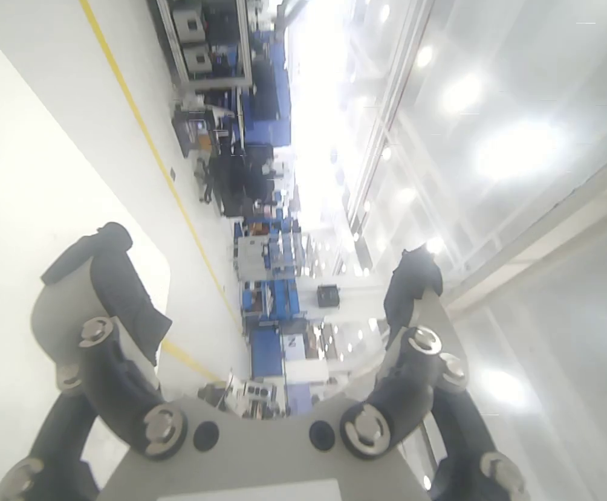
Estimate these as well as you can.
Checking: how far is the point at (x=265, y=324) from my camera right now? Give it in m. 6.79 metres
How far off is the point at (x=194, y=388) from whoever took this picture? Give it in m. 2.91 metres
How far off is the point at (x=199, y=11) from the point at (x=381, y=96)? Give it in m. 4.63 metres
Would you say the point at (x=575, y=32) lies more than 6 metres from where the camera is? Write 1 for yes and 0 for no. 0
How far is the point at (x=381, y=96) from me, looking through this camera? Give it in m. 5.87 metres
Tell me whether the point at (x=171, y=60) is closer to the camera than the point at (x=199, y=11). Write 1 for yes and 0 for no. 0
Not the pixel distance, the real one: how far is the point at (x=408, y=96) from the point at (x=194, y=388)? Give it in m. 6.02 metres
